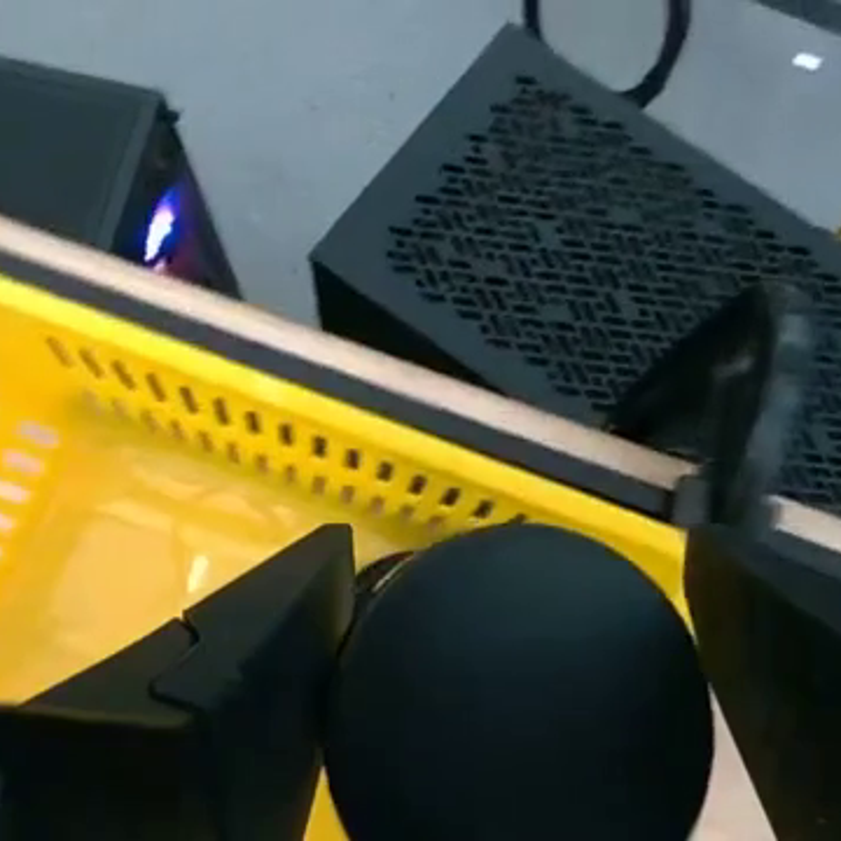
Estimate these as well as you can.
The yellow tray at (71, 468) lies roughly 119 mm from the fingertips.
